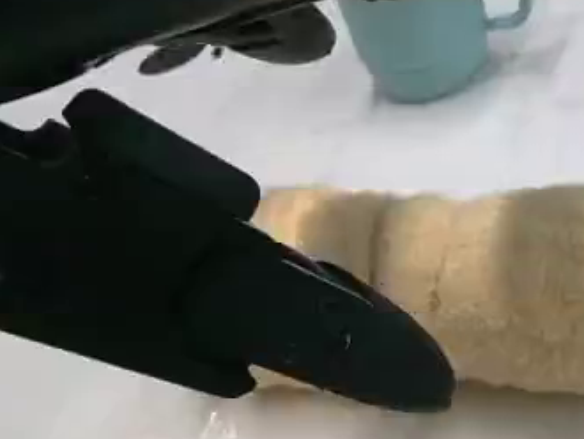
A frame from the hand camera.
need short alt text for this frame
Black gripper near a tan rolled-looking object and a teal mug on a white surface.

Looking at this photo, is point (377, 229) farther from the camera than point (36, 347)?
Nope

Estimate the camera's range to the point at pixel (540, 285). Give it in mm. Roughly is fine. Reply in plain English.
I'd say 174 mm.

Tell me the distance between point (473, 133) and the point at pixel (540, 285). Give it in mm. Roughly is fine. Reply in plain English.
Roughly 167 mm in a straight line.

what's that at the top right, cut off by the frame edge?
It's a light blue-green mug with a handle.

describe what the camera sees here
A black gripper reaches in from the left in front of a long, tan, soft-looking object on a white surface, with a light blue-green mug behind it.

